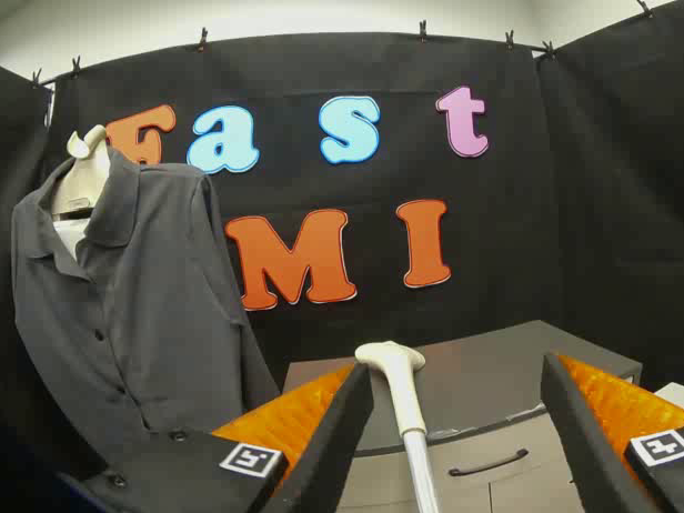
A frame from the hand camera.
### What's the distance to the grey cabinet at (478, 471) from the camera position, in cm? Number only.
38.7

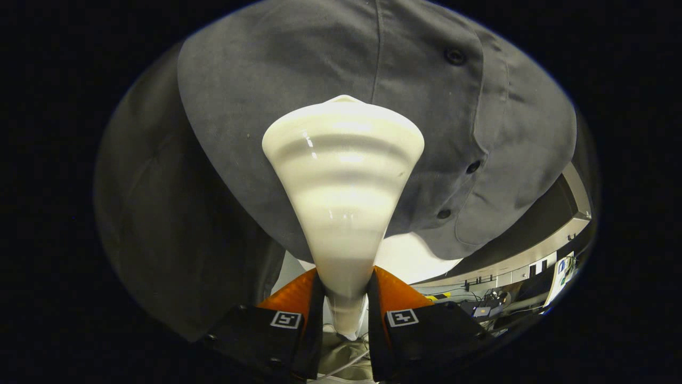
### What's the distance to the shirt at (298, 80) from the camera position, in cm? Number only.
8.7

